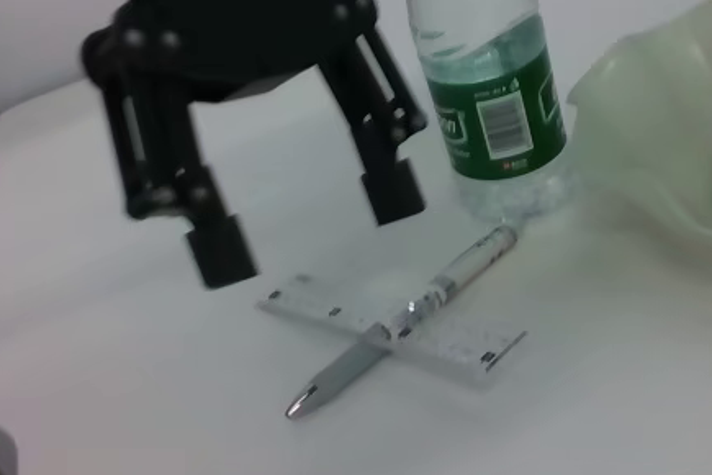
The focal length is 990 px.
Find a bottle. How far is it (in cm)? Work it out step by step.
Location: (483, 66)
Edge pixels: (414, 44), (538, 13)
Size in pixels = sqrt((538 - 414)**2 + (44 - 13)**2) = 128 px
Actual size ~ 5.7 cm
Depth = focal length * actual size / size in pixels = 990 * 5.7 / 128 = 44.1 cm
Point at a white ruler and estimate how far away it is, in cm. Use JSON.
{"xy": [467, 348], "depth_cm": 41.4}
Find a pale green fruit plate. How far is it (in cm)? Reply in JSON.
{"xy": [680, 84], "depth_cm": 49.9}
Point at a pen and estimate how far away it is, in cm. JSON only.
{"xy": [403, 320], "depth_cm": 43.0}
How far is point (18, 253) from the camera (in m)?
0.592
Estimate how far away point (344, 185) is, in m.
0.561
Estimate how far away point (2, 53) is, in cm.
78.4
